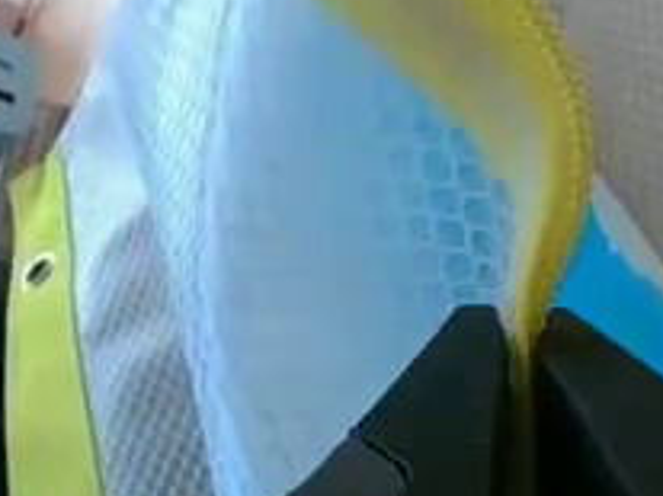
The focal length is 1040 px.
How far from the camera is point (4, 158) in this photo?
40.1 centimetres

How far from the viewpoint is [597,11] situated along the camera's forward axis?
0.742 feet

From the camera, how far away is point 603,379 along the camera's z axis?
0.085 meters

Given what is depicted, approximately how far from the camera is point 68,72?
0.420m

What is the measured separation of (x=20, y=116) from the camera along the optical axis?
1.279 feet

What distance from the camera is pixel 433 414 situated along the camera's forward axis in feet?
0.257

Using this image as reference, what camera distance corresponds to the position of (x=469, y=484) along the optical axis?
2.68 inches
